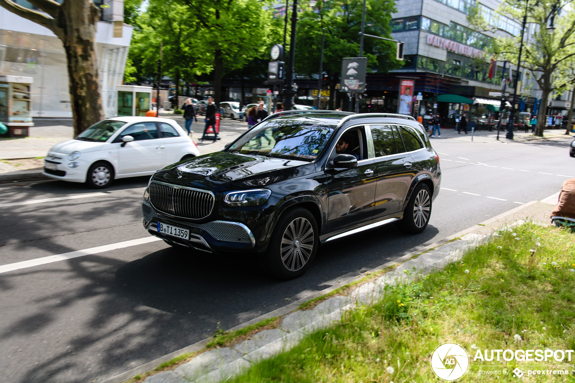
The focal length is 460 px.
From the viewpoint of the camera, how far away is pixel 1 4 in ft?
37.9

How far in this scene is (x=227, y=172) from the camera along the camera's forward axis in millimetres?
5086

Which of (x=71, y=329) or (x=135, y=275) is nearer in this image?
(x=71, y=329)

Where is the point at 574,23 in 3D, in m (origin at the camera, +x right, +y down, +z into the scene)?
(25.19, -14.71, 40.72)

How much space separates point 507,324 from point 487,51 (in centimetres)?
4607

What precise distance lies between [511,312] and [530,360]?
0.78 metres

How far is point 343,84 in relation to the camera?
95.5ft

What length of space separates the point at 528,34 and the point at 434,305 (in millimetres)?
79476

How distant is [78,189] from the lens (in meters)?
9.67

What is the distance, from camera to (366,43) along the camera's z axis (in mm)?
42250

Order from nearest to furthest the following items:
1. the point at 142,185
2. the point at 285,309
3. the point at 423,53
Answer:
the point at 285,309 < the point at 142,185 < the point at 423,53

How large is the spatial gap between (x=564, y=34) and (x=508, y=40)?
4534 millimetres

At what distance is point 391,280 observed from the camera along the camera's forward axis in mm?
4949

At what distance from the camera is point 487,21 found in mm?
56906

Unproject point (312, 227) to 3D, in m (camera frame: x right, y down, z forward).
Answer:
(0.29, 0.42, 5.30)

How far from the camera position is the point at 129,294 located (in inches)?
181

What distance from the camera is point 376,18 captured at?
4172 cm

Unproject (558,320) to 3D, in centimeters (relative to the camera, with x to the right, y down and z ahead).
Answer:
(239, 114, 409)

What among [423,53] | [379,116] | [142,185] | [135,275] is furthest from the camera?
[423,53]

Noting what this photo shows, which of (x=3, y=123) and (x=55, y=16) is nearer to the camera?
(x=55, y=16)

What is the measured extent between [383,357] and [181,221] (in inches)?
103

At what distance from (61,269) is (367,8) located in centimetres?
4104
